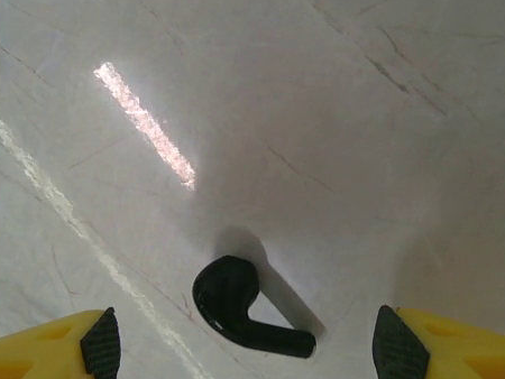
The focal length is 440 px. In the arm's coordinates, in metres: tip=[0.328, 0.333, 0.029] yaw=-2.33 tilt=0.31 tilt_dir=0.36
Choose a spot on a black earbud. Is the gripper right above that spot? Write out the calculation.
Black earbud: pixel (226, 297)
Spot straight below the gripper: (257, 303)
Offset right in the picture ~ -0.006 m
Offset up in the picture ~ 0.002 m
Picture right, in the arm's axes = (cos(yaw), sin(yaw)) = (cos(-2.33), sin(-2.33)) = (-0.688, -0.725)
Picture up, in the arm's axes = (-sin(yaw), cos(yaw)) = (0.725, -0.688)
Move = offset right * picture right + offset up * picture up = -0.006 * (-0.688, -0.725) + 0.002 * (0.725, -0.688) = (0.006, 0.003) m
New position = tip + move = (0.328, 0.333) + (0.006, 0.003) = (0.334, 0.336) m
Length of the move = sqrt(0.006**2 + 0.003**2) = 0.007 m
Lined up (within 0.02 m)? 0.007 < 0.02, so yes
